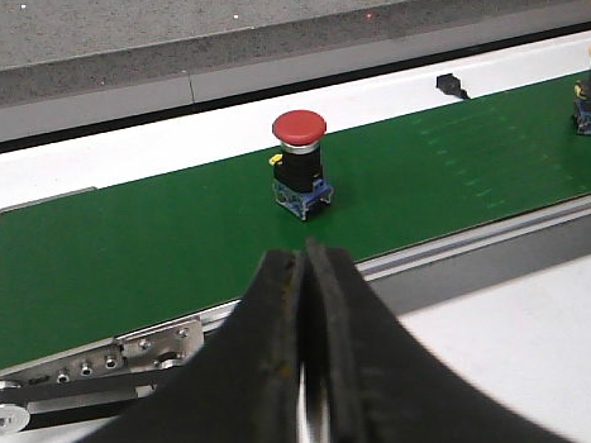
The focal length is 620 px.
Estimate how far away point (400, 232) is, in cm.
44.7
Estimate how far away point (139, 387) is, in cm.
38.5
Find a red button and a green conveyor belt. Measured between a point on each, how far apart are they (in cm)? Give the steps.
Red button: at (298, 128), depth: about 43.2 cm
Green conveyor belt: at (118, 258), depth: about 44.1 cm
Offset in the image plane: about 15.6 cm
Depth offset = 44.1 - 43.2 = 0.9 cm
Distance = sqrt(offset in the image plane^2 + depth offset^2) = sqrt(15.6^2 + 0.9^2) = 15.6 cm
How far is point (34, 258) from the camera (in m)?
0.443
